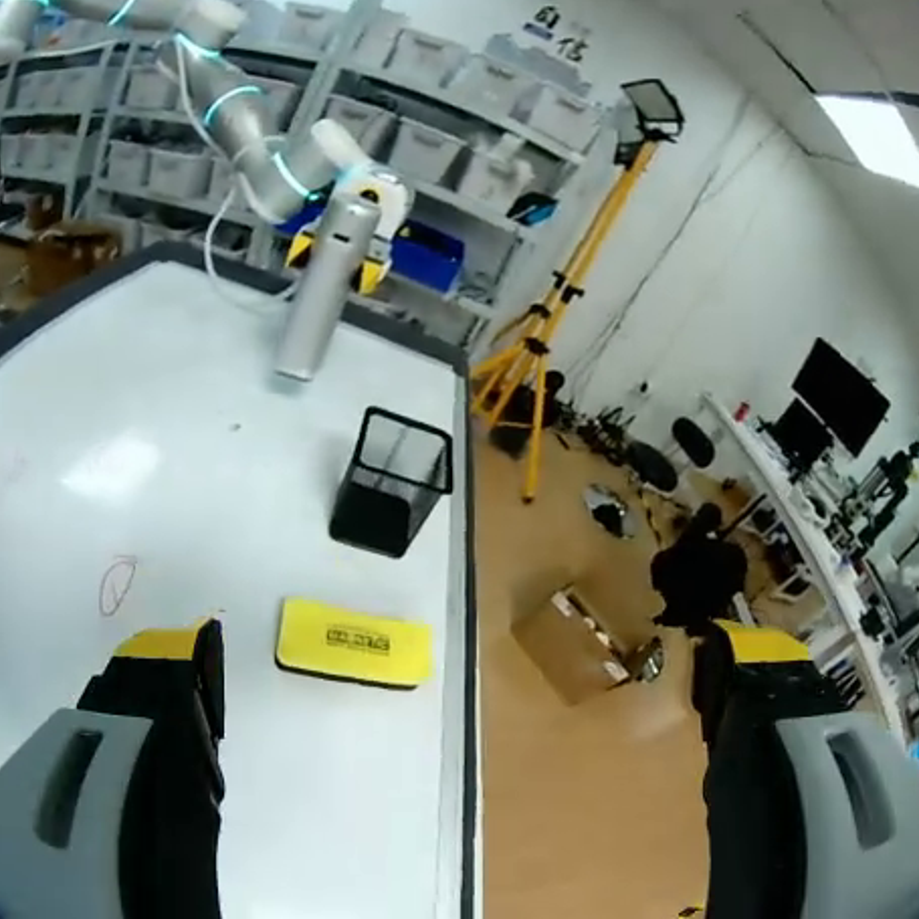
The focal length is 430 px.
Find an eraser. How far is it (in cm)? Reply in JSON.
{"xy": [354, 643], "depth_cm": 26.3}
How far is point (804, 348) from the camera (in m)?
2.529
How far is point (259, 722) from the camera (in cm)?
20.9
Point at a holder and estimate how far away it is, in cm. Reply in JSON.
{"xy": [394, 479], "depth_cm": 30.6}
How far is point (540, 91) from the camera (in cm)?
128.5
